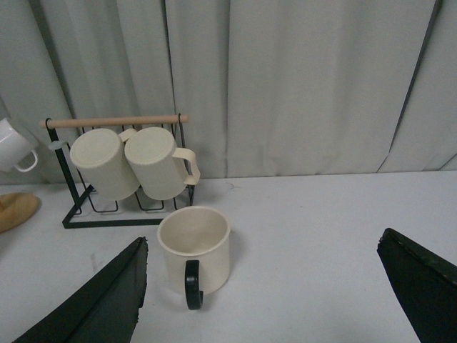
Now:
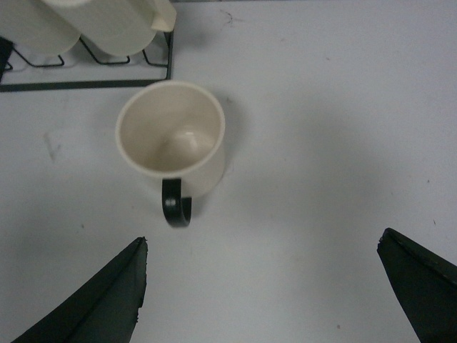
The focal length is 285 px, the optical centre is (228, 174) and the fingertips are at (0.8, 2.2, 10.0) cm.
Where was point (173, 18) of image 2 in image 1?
[198, 178]
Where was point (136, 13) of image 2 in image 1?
[176, 173]
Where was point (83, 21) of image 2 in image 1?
[145, 175]
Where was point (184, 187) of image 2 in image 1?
[200, 273]
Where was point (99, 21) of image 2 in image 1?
[156, 173]
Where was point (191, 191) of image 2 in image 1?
[204, 283]
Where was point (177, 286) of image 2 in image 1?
out of view
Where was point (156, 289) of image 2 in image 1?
out of view
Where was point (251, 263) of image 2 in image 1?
out of view
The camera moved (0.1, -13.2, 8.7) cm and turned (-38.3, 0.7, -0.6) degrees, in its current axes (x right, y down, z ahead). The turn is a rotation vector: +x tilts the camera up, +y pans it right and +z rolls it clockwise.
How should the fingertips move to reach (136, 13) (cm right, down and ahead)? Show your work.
In image 1: (176, 173)
Lens distortion: small
Corrected for the turn = (176, 173) rotated by (38.3, -0.7, 0.6) degrees = (158, -54)
Disparity in y = -54 - 13 = -67 px
Pixels from centre = -54 - 174 = -228 px
Depth = (focal length · move down - pixels from centre · move ahead) / disparity = (285 · (-13.2) - (-228) · 8.7) / (-67) = (-3762 - (-1983.6)) / (-67) = -1778.4 / (-67) = 26.5 cm
Right of the camera ≈ -8.8 cm
Down from the camera ≈ -15.1 cm
Offset = (right, down, depth) - fingertips = (-8.8, -15.1, 26.5) - (0.8, 2.2, 10.0) = (-9.6, -17.3, 16.5) cm
Would the fingertips close on that exact spot? no
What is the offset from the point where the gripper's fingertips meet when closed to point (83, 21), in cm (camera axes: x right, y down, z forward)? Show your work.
In image 1: (145, 175)
Lens distortion: small
Corrected for the turn = (145, 175) rotated by (38.3, -0.7, 0.6) degrees = (119, -51)
Disparity in y = -51 - 21 = -72 px
Pixels from centre = -51 - 174 = -225 px
Depth = (focal length · move down - pixels from centre · move ahead) / disparity = (285 · (-13.2) - (-225) · 8.7) / (-72) = (-3762 - (-1957.5)) / (-72) = -1804.5 / (-72) = 25.1 cm
Right of the camera ≈ -13.0 cm
Down from the camera ≈ -13.7 cm
Offset = (right, down, depth) - fingertips = (-13.0, -13.7, 25.1) - (0.8, 2.2, 10.0) = (-13.8, -15.9, 15.1) cm
Would the fingertips close on that exact spot? no
